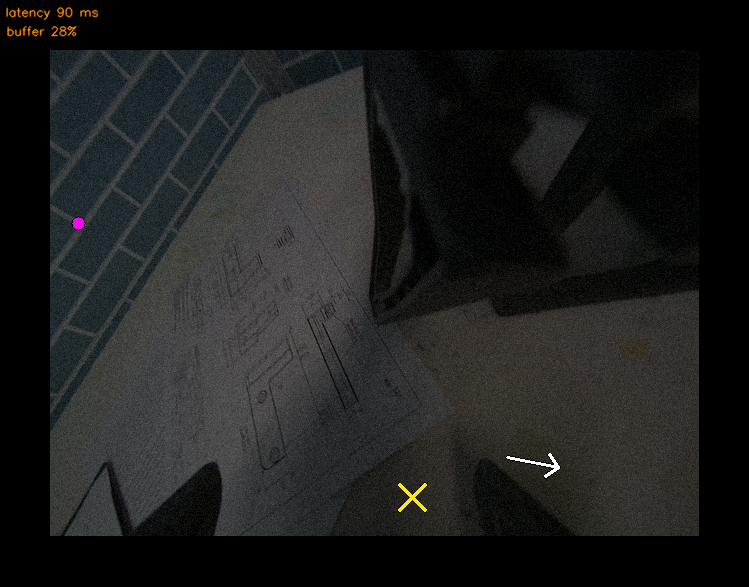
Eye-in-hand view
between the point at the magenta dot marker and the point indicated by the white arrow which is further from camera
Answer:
The point at the magenta dot marker, by depth.
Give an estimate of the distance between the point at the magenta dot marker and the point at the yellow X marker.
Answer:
About 0.495 metres.
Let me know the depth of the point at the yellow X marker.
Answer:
Looks like 0.115 metres.
